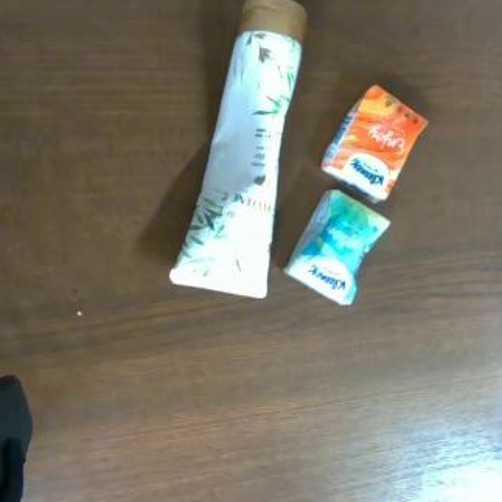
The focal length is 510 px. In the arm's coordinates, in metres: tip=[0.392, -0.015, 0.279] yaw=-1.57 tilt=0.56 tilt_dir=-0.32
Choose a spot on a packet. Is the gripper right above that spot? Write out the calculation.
Packet: pixel (344, 230)
Going straight down, the gripper lands at: (203, 296)
Gap right in the picture ≈ 0.097 m
Gap up in the picture ≈ 0.050 m
Picture right, in the arm's axes = (cos(yaw), sin(yaw)) = (cos(-1.57), sin(-1.57)) = (0.001, -1.000)
Picture up, in the arm's axes = (-sin(yaw), cos(yaw)) = (1.000, 0.001)
Move = gap right · picture right + gap up · picture up = 0.097 · (0.001, -1.000) + 0.050 · (1.000, 0.001) = (0.050, -0.097) m
Goal = tip + move = (0.392, -0.015) + (0.050, -0.097) = (0.442, -0.112) m
Length of the move = √(0.050² + (-0.097)²) = 0.109 m
Lined up (within 0.02 m)? 0.109 ≥ 0.02, so no
